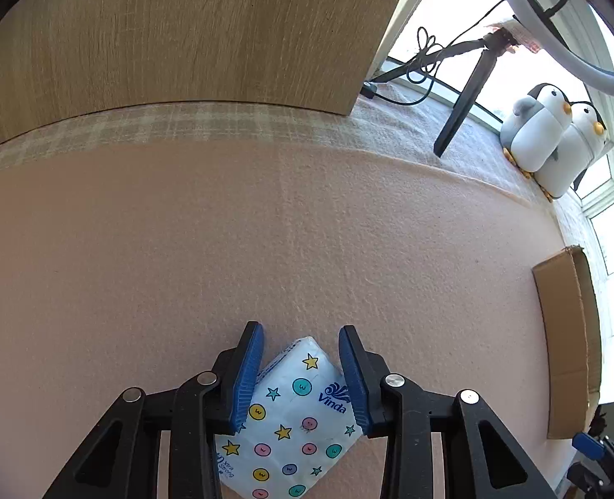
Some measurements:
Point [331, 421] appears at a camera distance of 8.8 cm.
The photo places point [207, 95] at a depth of 17.9 cm.
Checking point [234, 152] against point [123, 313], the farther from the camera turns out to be point [234, 152].
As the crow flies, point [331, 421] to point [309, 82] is 23.8 cm.
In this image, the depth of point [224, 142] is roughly 16.9 cm.
